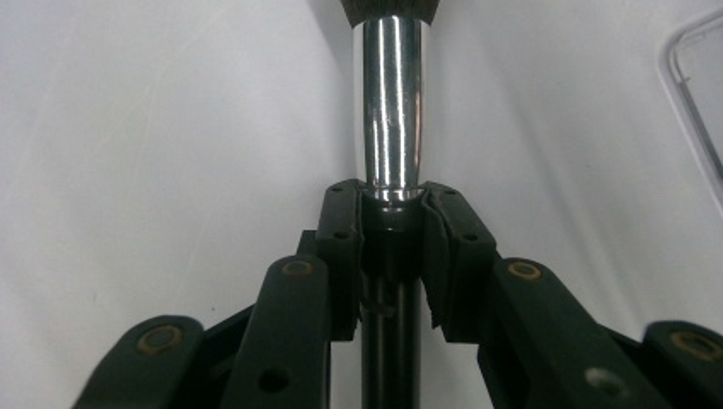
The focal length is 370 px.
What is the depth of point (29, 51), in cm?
10.6
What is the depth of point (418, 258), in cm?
9.2
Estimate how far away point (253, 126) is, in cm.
10.9
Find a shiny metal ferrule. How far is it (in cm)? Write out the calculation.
Location: (389, 38)
Edge pixels: (355, 108), (422, 108)
Apparent span = 422 - 355 = 67 px
Physical span ~ 1.6 cm
Distance from the camera = focal length * physical span / apparent span = 370 * 1.6 / 67 = 8.8 cm
